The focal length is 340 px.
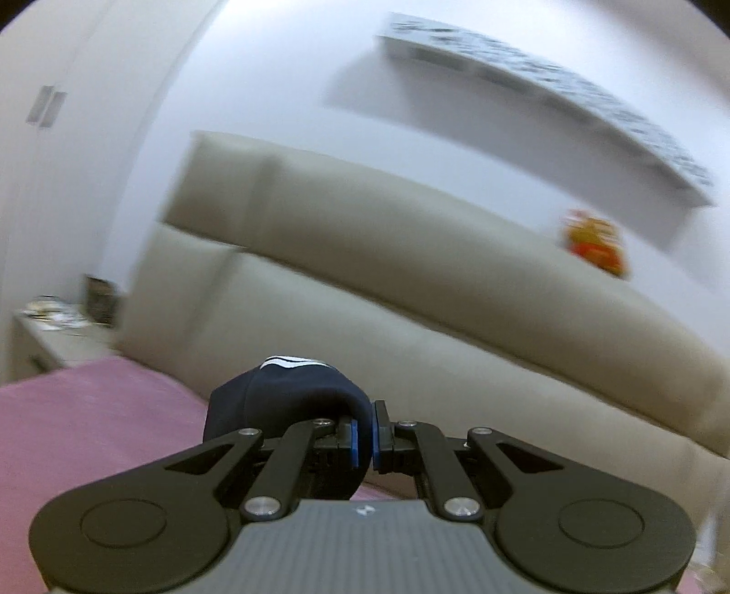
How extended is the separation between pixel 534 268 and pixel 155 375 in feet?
2.79

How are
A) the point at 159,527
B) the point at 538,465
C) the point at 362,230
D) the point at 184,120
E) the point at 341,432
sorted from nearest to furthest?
the point at 159,527, the point at 538,465, the point at 341,432, the point at 362,230, the point at 184,120

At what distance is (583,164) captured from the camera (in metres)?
0.76

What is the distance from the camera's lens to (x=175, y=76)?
88.4cm

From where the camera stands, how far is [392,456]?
10.0cm

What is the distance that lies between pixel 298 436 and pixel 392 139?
0.91 metres

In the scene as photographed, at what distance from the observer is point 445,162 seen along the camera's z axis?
0.81 meters

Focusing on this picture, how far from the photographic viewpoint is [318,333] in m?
0.65

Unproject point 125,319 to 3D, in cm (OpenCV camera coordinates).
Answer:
(-58.0, -2.1, 69.1)

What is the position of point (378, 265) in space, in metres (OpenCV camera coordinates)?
(0.028, -0.116, 0.637)

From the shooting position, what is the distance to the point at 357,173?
0.64 metres

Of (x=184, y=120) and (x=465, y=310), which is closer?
(x=465, y=310)

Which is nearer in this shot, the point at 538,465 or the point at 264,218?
the point at 538,465

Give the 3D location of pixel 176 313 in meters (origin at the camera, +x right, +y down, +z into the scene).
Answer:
(-0.412, -0.031, 0.677)

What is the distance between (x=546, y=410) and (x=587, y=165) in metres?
0.70

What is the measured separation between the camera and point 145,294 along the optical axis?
685mm

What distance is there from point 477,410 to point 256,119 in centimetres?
98.2

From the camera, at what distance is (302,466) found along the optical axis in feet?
0.26

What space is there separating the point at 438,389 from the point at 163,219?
727 mm

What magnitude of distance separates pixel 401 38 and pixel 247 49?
53.5 centimetres

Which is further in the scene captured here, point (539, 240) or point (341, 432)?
point (539, 240)

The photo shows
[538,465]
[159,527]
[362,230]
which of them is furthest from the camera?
[362,230]

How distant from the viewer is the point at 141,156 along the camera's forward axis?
3.076 feet
